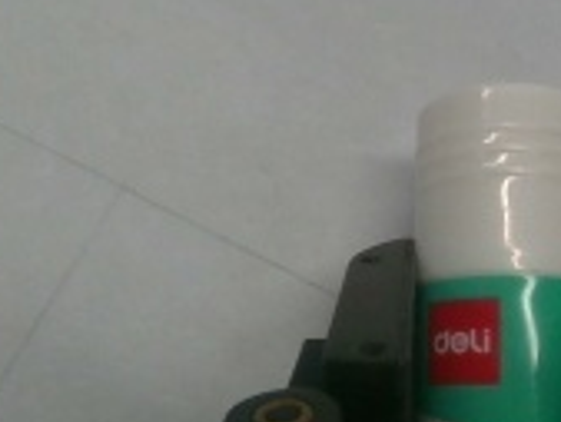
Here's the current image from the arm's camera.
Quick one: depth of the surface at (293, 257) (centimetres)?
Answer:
12.0
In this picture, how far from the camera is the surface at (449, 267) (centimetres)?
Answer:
8.4
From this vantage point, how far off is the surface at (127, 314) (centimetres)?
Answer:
12.2
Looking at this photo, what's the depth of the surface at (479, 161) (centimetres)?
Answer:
8.6
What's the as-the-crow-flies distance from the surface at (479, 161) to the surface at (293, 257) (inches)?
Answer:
1.7
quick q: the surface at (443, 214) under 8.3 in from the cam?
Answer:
yes
